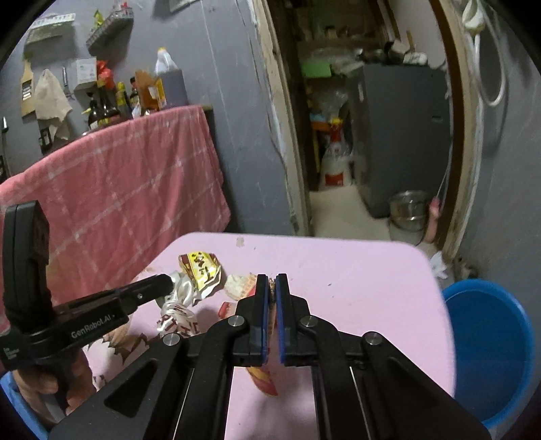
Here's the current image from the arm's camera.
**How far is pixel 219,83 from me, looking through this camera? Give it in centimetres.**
About 56.0 centimetres.

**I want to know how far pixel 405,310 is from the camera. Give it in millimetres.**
Depth: 173 millimetres.

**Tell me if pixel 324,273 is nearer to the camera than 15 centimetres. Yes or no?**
no

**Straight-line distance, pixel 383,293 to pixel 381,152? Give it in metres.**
0.920 metres

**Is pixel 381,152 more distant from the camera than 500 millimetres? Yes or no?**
yes

